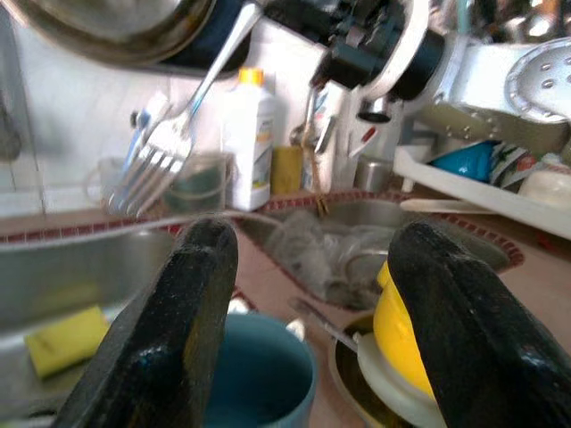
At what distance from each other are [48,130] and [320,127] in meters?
0.448

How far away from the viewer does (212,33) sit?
20.59 inches

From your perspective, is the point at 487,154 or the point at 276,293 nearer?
the point at 276,293

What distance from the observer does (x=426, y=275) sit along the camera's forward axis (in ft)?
0.274

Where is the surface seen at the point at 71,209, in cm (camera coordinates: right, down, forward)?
(-33.1, -0.5, 54.6)

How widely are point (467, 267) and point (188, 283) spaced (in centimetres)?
5.7

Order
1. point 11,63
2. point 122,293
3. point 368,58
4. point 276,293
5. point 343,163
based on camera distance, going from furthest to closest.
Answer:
point 343,163
point 122,293
point 11,63
point 276,293
point 368,58

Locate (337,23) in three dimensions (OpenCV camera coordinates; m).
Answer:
(0.032, -0.123, 0.231)

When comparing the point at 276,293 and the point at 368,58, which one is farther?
the point at 276,293

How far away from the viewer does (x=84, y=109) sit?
0.511 metres

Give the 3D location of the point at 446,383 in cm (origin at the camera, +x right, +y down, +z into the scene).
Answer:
(3.2, 3.5, 7.3)

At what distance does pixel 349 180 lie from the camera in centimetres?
78.5

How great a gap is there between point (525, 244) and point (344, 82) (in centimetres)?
53.7

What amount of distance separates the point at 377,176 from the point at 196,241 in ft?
2.472

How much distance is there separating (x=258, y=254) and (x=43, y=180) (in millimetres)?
333

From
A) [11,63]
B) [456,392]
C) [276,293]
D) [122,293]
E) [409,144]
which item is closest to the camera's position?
[456,392]

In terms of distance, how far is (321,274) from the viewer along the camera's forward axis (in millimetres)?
665

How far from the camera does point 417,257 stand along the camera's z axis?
0.089 metres

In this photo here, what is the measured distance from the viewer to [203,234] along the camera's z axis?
0.089 metres

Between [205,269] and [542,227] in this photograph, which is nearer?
[205,269]

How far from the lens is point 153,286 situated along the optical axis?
0.066 meters

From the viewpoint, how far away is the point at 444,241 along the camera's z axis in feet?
0.296

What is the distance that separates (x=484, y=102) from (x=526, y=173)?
20.13 inches
